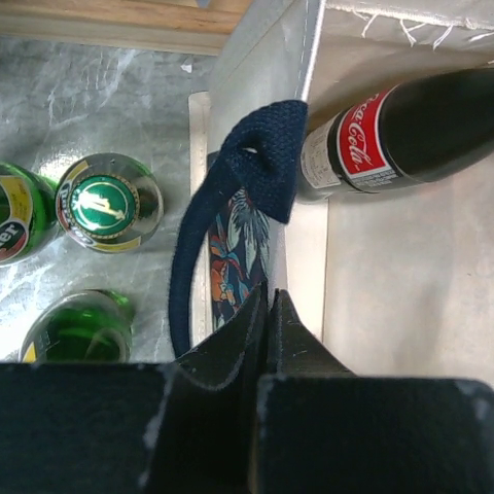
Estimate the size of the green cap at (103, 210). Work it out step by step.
Physical span ~ 2.6 cm
Edge pixels: (103, 175), (103, 238)
Apparent span = 238 - 175 = 63 px
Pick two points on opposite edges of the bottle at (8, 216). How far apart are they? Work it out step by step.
Physical span ~ 5.8 cm
Edge pixels: (8, 164), (8, 263)
Apparent span = 263 - 164 = 99 px
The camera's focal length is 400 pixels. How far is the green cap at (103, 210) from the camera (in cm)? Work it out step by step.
Distance from the camera = focal length * physical span / apparent span = 400 * 2.6 / 63 = 16.5 cm
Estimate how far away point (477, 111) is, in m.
0.188
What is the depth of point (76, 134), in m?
0.322
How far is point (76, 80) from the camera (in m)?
0.318
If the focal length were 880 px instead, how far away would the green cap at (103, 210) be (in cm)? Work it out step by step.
Distance from the camera = focal length * physical span / apparent span = 880 * 2.6 / 63 = 36.3 cm
